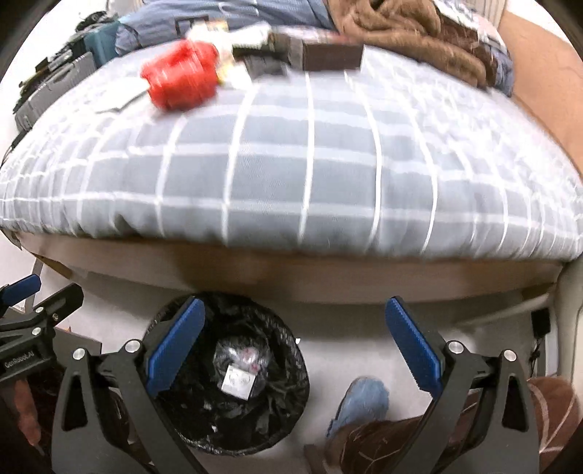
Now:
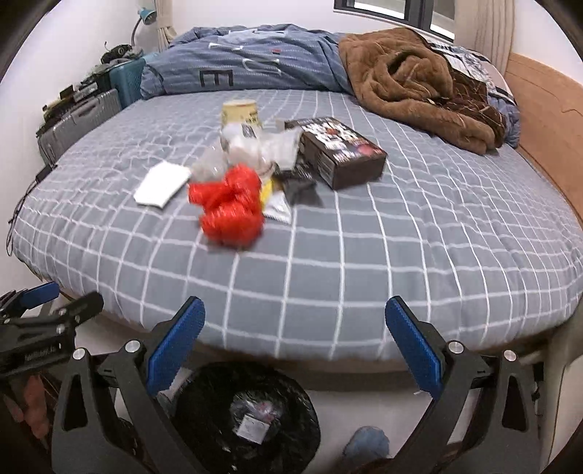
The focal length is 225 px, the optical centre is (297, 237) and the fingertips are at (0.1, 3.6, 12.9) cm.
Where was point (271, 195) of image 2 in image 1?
[231, 70]
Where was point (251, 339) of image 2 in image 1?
[191, 209]
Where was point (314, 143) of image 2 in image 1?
[283, 35]
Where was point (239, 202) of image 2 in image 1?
[189, 59]
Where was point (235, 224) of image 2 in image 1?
[182, 79]
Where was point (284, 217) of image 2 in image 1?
[244, 88]
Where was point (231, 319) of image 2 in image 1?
[168, 185]
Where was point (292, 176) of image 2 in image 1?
[255, 53]
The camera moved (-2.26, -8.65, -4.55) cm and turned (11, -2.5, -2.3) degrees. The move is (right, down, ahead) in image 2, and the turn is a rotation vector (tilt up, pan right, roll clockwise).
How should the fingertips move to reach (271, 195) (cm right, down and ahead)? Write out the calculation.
Same point in image 1: (231, 70)
Lens distortion: too large to triangulate
Estimated depth ≈ 24.7 cm
Right of the camera = (x − centre x) × depth ÷ focal length = (271 − 297) × 24.7 ÷ 225 = -2.9 cm
Down from the camera = (y − centre y) × depth ÷ focal length = (195 − 237) × 24.7 ÷ 225 = -4.6 cm
Offset = (right, down, depth) − fingertips = (-2.9, -4.6, 24.7) − (0.1, 3.6, 12.9) = (-3.0, -8.2, 11.8) cm
Would the fingertips close on that exact spot? no
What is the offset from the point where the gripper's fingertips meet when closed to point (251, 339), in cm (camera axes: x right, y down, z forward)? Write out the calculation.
Same point in image 1: (191, 209)
Lens distortion: too large to triangulate
Estimated depth ≈ 18.6 cm
Right of the camera ≈ -4.1 cm
Down from the camera ≈ 9.2 cm
Offset = (right, down, depth) − fingertips = (-4.1, 9.2, 18.6) − (0.1, 3.6, 12.9) = (-4.2, 5.6, 5.7) cm
Would the fingertips close on that exact spot? no
